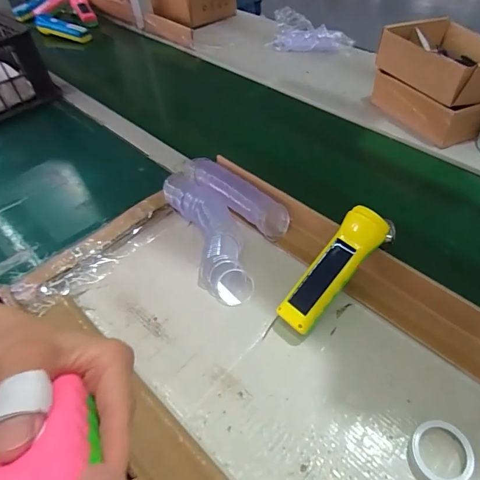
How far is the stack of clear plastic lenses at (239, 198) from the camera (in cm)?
54.8
